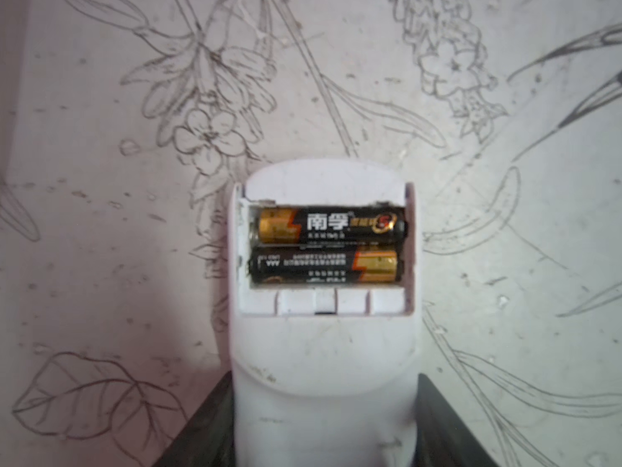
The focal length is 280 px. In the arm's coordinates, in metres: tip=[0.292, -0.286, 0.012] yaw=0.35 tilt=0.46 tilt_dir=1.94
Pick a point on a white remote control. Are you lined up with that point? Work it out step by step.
White remote control: at (321, 332)
Going straight down, the gripper lands at: (322, 393)
Offset right in the picture ≈ -0.001 m
Offset up in the picture ≈ 0.025 m
Picture right, in the arm's axes = (cos(yaw), sin(yaw)) = (cos(0.35), sin(0.35)) = (0.939, 0.343)
Picture up, in the arm's axes = (-sin(yaw), cos(yaw)) = (-0.343, 0.939)
Move = offset right × picture right + offset up × picture up = -0.001 × (0.939, 0.343) + 0.025 × (-0.343, 0.939) = (-0.010, 0.023) m
Target = tip + move = (0.292, -0.286) + (-0.010, 0.023) = (0.282, -0.263) m
Length of the move = √((-0.010)² + 0.023²) = 0.025 m
Lined up (within 0.02 m)? 0.025 ≥ 0.02, so no
